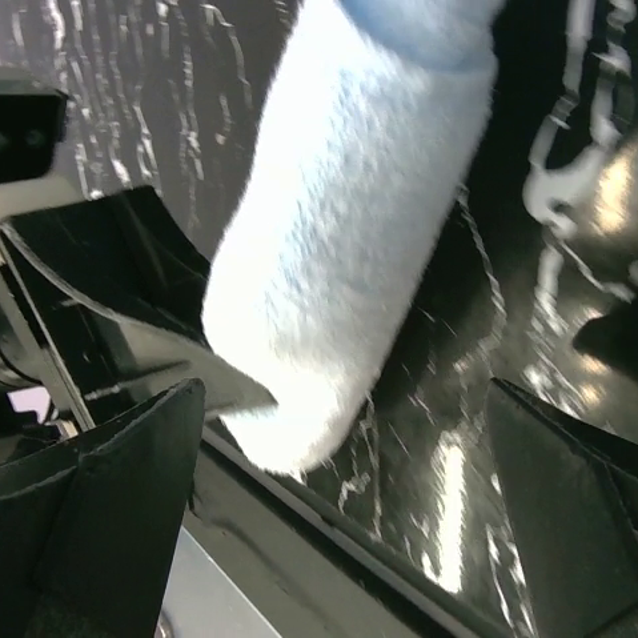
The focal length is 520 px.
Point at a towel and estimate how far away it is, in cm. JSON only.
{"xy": [374, 117], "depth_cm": 13.1}
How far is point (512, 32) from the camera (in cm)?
14.5
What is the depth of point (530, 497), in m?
0.113
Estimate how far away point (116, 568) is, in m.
0.095
